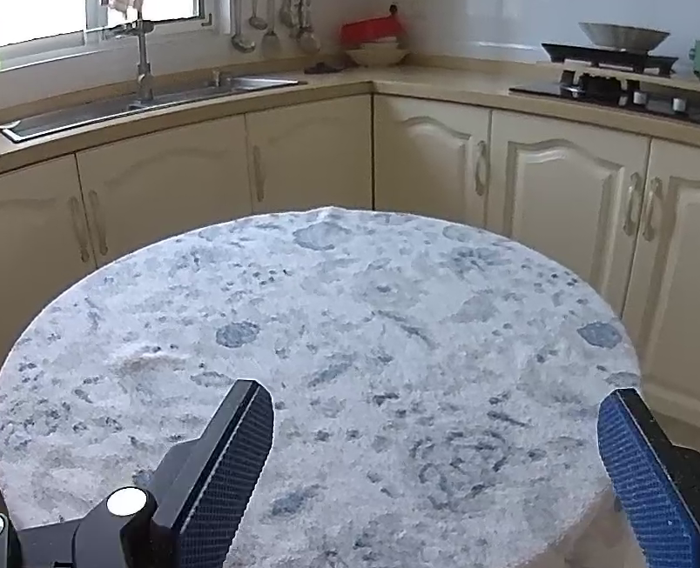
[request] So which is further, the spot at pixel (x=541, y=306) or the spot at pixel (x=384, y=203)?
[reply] The spot at pixel (x=384, y=203)
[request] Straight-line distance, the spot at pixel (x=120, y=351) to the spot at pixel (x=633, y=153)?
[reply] Approx. 101.4 cm
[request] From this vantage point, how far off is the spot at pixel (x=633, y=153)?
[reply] Approx. 98.7 cm
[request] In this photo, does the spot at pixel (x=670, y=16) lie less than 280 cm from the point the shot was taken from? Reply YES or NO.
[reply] YES
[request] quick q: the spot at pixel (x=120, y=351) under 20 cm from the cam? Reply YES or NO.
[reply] NO
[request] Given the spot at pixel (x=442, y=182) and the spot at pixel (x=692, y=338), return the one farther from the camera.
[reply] The spot at pixel (x=442, y=182)
